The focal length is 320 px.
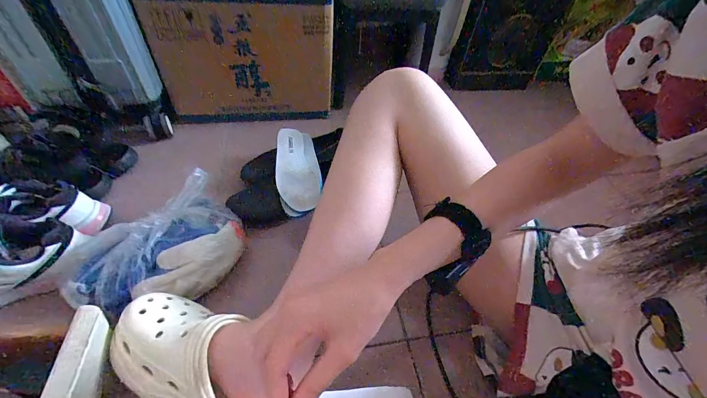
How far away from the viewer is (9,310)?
45.8cm

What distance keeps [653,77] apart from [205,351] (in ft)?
1.53

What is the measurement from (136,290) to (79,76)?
479mm

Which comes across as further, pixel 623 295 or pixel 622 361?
pixel 623 295

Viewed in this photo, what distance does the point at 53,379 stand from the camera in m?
0.31

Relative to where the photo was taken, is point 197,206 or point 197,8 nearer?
point 197,206

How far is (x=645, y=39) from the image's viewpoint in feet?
0.70

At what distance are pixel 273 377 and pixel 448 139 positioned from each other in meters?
0.37

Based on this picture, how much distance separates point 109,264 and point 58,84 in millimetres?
421

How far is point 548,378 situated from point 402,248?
0.776 ft

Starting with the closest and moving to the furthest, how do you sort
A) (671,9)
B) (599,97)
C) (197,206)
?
(671,9)
(599,97)
(197,206)

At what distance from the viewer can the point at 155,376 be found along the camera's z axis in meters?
0.35

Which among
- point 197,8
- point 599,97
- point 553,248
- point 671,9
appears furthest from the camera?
point 197,8

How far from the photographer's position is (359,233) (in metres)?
0.42

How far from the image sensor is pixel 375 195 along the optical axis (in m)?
0.44

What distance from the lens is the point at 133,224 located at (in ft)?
1.55

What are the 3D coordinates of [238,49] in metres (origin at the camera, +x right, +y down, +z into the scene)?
(-0.237, -0.307, 0.650)

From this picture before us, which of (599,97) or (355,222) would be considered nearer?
(599,97)

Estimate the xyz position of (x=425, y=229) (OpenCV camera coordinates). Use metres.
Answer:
(0.069, 0.030, 0.304)

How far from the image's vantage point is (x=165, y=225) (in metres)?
0.48

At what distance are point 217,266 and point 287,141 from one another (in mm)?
310

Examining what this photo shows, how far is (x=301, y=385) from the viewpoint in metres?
0.24

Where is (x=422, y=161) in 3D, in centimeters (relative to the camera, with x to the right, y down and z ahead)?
(10.0, -5.4, 45.7)
